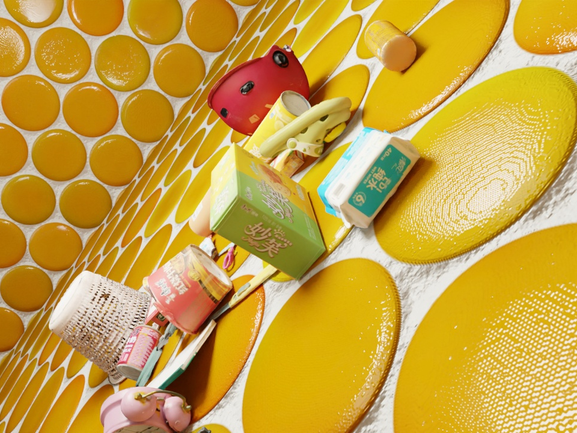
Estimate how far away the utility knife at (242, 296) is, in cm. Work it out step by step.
Opposite edges: (208, 320), (274, 267)
Actual span parallel to the image plane ≈ 14.2 cm
Span in pixels = √((274 - 208)² + (320 - 267)²) = 85 px
Focal length ≈ 550 px
Depth = focal length × actual span / span in pixels = 550 × 14.2 / 85 = 91.9 cm
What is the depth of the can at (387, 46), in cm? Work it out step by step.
Opposite edges: (370, 25), (410, 65)
Actual span parallel to the image plane ≈ 9.9 cm
Span in pixels = √((410 - 370)² + (65 - 25)²) = 57 px
Depth = focal length × actual span / span in pixels = 550 × 9.9 / 57 = 95.5 cm
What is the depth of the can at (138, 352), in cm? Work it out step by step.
Opposite edges: (151, 326), (123, 375)
Actual span parallel to the image plane ≈ 11.3 cm
Span in pixels = √((151 - 123)² + (375 - 326)²) = 56 px
Depth = focal length × actual span / span in pixels = 550 × 11.3 / 56 = 111.0 cm
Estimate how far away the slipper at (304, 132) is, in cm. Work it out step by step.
Opposite edges: (264, 159), (349, 99)
Actual span parallel to the image plane ≈ 18.8 cm
Span in pixels = √((349 - 264)² + (159 - 99)²) = 104 px
Depth = focal length × actual span / span in pixels = 550 × 18.8 / 104 = 99.4 cm
